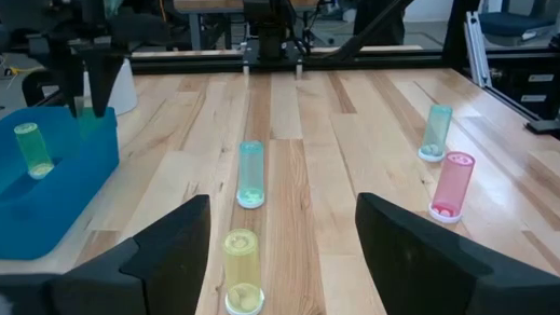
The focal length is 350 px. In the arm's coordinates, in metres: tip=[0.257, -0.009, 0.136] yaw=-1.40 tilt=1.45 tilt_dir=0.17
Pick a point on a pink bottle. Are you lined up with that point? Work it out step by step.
Pink bottle: at (460, 162)
Spot straight below the gripper: below the image
Offset right in the image ≈ 0.163 m
Offset up in the image ≈ 0.171 m
Image right, in the arm's axes = (cos(yaw), sin(yaw)) = (cos(-1.40), sin(-1.40)) = (0.170, -0.985)
Image up, in the arm's axes = (-sin(yaw), cos(yaw)) = (0.985, 0.170)
Move = offset right × image right + offset up × image up = 0.163 × (0.170, -0.985) + 0.171 × (0.985, 0.170) = (0.196, -0.131) m
Target = tip + move = (0.257, -0.009) + (0.196, -0.131) = (0.453, -0.140) m
Distance to move = √(0.196² + (-0.131)²) = 0.236 m
Lined up (within 0.02 m)? 0.236 ≥ 0.02, so no
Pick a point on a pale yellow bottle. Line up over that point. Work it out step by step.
Pale yellow bottle: at (242, 248)
Spot straight below the gripper: below the image
Offset right in the image ≈ -0.020 m
Offset up in the image ≈ 0.079 m
Image right, in the arm's axes = (cos(yaw), sin(yaw)) = (cos(-1.40), sin(-1.40)) = (0.170, -0.985)
Image up, in the arm's axes = (-sin(yaw), cos(yaw)) = (0.985, 0.170)
Move = offset right × image right + offset up × image up = -0.020 × (0.170, -0.985) + 0.079 × (0.985, 0.170) = (0.074, 0.033) m
Target = tip + move = (0.257, -0.009) + (0.074, 0.033) = (0.331, 0.024) m
Distance to move = √(0.074² + 0.033²) = 0.081 m
Lined up before moving (within 0.02 m)? 0.081 ≥ 0.02, so no
